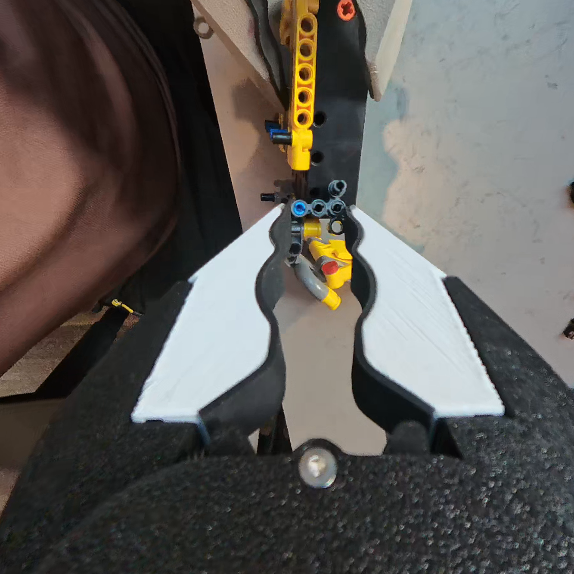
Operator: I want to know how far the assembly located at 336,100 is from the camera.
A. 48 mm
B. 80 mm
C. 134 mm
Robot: C
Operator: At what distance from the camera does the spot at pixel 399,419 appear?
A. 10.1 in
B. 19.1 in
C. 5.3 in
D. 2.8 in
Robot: D
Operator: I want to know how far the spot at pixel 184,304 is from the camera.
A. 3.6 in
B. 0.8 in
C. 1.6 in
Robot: A
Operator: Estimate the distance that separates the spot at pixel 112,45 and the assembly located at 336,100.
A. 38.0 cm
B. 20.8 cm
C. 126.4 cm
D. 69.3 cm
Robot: B
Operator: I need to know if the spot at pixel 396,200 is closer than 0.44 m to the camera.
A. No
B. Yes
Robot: B
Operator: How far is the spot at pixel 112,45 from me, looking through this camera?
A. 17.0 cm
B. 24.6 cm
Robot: B
